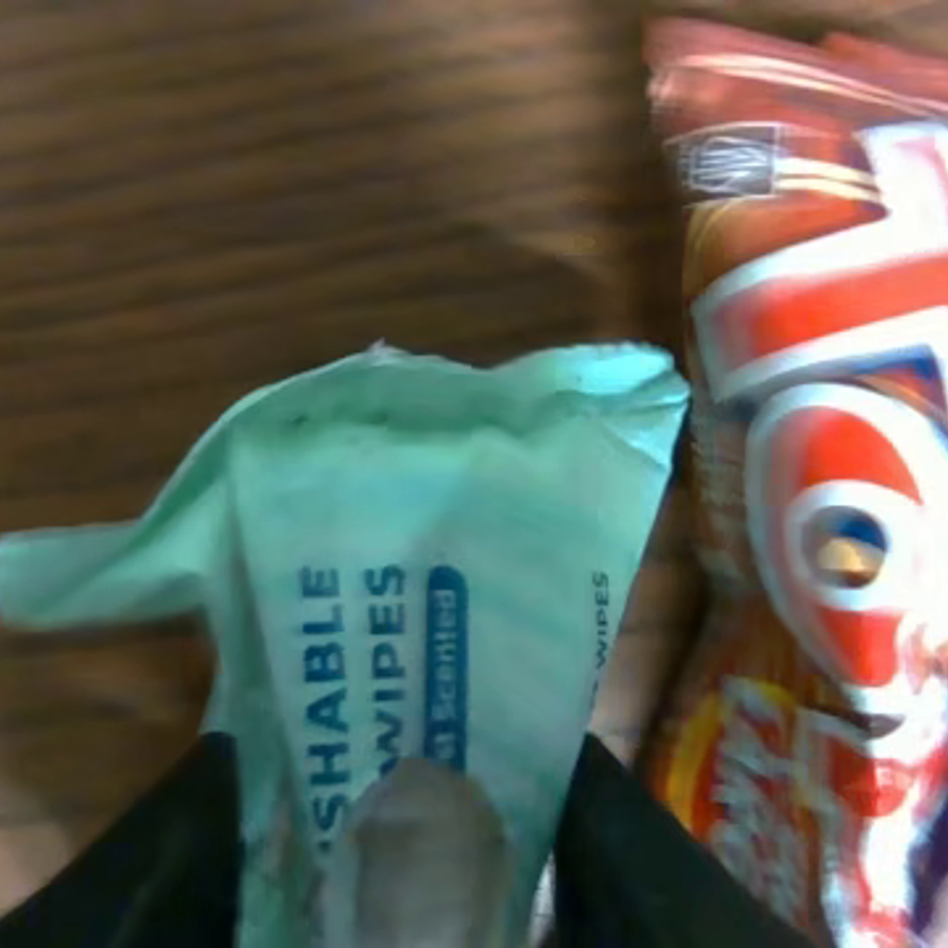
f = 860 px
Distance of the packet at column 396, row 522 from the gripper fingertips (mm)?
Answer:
33 millimeters
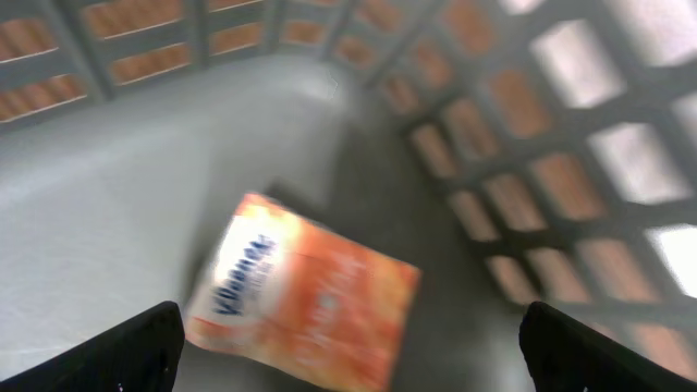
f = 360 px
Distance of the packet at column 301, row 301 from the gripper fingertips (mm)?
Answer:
36 millimeters
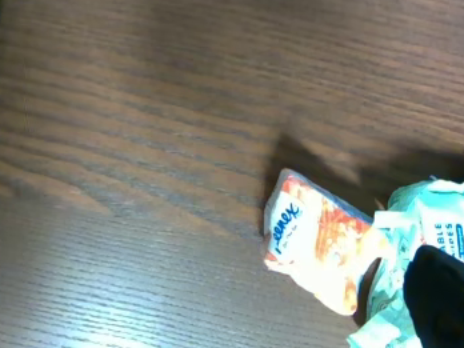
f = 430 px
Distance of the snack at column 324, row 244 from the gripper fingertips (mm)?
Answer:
139 millimeters
